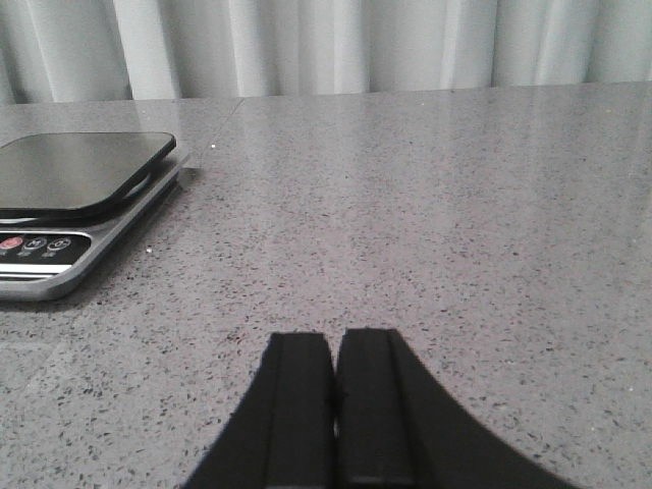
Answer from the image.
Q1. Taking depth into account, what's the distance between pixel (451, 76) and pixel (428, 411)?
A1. 25.7 in

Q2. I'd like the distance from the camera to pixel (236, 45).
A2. 25.8 in

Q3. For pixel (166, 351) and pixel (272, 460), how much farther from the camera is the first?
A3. 6.6 in

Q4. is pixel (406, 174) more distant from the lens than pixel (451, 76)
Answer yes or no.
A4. no

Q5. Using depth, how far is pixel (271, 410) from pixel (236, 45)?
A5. 25.3 in

